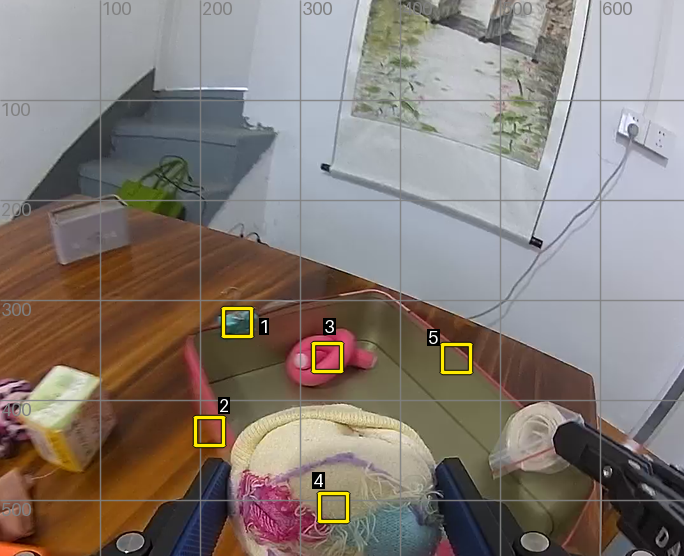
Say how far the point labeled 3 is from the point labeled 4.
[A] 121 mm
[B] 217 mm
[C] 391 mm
B
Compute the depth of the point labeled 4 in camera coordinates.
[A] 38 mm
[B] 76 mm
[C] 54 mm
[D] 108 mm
B
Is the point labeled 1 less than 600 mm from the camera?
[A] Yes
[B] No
A
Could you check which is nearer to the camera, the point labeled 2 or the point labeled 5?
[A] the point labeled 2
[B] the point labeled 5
A
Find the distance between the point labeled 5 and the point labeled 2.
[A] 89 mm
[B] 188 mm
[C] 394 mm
B
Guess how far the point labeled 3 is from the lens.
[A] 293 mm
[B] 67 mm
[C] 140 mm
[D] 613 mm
A
